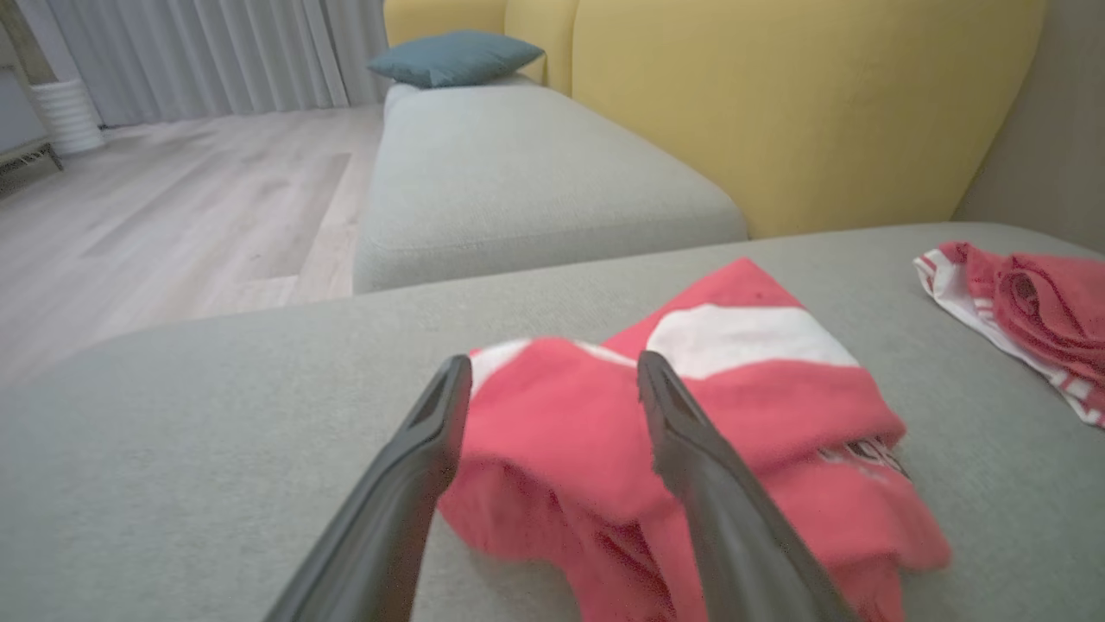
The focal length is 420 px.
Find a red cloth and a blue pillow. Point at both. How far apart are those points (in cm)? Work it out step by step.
Red cloth: at (546, 391), depth ≈ 14.9 cm
Blue pillow: at (466, 57), depth ≈ 139.3 cm
Difference in the image plane ≈ 97.5 cm
Depth difference = 139.3 − 14.9 = 124.4 cm
Distance = √(difference in the image plane² + depth difference²) = √(97.5² + 124.4²) = 158.1 cm
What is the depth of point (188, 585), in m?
0.17
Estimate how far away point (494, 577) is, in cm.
16.9
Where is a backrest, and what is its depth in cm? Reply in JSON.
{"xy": [830, 102], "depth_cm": 50.5}
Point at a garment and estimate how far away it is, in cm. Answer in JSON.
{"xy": [1022, 296], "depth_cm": 25.8}
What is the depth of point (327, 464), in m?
0.21
